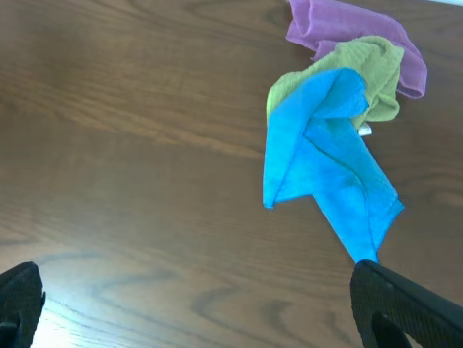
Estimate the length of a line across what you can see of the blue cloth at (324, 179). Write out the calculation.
True size ≈ 23.0 cm
Opposite edges: (297, 88), (346, 249)
Size in pixels = √((346 − 297)² + (249 − 88)²) = 168 px
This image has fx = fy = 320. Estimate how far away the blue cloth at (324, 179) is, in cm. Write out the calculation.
Distance from the camera = focal length × true size ÷ size in pixels = 320 × 23.0 ÷ 168 = 43.8 cm
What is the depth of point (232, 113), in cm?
49.3
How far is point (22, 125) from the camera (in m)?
0.493
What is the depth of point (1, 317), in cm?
7.6
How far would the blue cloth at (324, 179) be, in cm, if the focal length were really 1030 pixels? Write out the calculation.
Distance from the camera = focal length × true size ÷ size in pixels = 1030 × 23.0 ÷ 168 = 141.0 cm
